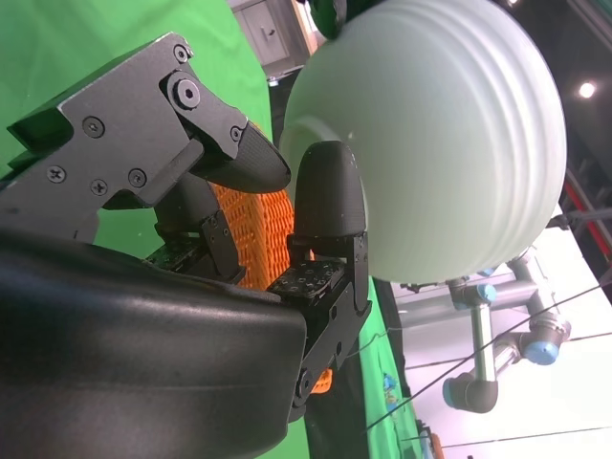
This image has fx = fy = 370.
Query: Which one is less deep in the scene, the spot at (x=444, y=423) or the spot at (x=527, y=183)?
Result: spot at (x=527, y=183)
Query: So how far away from us is the spot at (x=232, y=424) in this picture? (Unit: inches) Number only.
Result: 3.5
Query: Camera distance of the spot at (x=292, y=14)? (Unit: inches) Number only.
Result: 86.2
Query: does the spot at (x=251, y=237) sit closer to the lens than the spot at (x=513, y=66) does
Yes or no?
Result: no
Query: Give the 3D distance separating the spot at (x=232, y=424) and the spot at (x=292, y=14). (Unit: inches) Number only.
Result: 97.7
Query: Is the spot at (x=477, y=176) less than 10 inches away from where the picture was taken? Yes or no?
Result: yes
